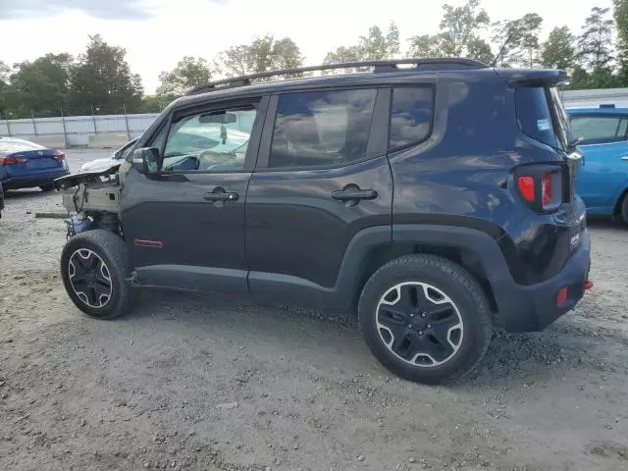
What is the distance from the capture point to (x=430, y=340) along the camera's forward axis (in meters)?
3.16

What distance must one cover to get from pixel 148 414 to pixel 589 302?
11.7 feet

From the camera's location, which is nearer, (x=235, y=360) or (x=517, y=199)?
(x=517, y=199)

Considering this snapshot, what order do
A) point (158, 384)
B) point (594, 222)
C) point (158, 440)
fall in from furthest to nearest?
point (594, 222)
point (158, 384)
point (158, 440)

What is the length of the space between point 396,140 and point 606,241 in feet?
14.7

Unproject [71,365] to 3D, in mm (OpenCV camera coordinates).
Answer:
(-1695, 907, 3691)

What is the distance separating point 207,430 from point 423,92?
2288 millimetres

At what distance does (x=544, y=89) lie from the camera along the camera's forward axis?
3.09 metres

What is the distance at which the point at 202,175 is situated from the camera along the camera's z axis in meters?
3.83

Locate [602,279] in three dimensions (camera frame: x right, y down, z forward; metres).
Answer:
(2.76, 0.42, 5.04)

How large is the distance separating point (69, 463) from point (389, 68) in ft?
9.38

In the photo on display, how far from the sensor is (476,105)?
299 centimetres

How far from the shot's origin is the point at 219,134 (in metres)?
4.05

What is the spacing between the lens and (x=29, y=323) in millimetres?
4469

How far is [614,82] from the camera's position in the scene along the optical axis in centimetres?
5269

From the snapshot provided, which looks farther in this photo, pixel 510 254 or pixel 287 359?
pixel 287 359

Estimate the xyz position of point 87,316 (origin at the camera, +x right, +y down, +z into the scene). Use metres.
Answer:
(-1.94, 0.69, 4.53)

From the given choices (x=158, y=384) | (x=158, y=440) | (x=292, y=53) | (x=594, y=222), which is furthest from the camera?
(x=292, y=53)

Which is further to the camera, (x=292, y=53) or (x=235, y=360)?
(x=292, y=53)

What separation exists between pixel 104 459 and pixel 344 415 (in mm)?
1277

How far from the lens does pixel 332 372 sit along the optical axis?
136 inches

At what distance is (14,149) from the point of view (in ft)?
38.6

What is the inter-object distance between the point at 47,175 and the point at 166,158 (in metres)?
9.21
